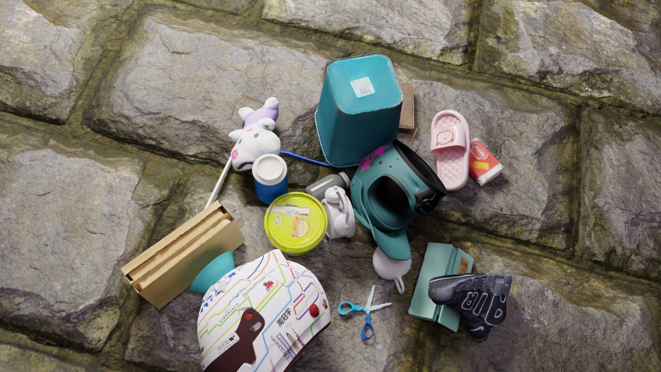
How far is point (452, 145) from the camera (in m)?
1.198
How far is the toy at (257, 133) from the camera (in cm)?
119.0
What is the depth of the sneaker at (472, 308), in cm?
104.4
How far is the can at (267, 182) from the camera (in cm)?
113.2
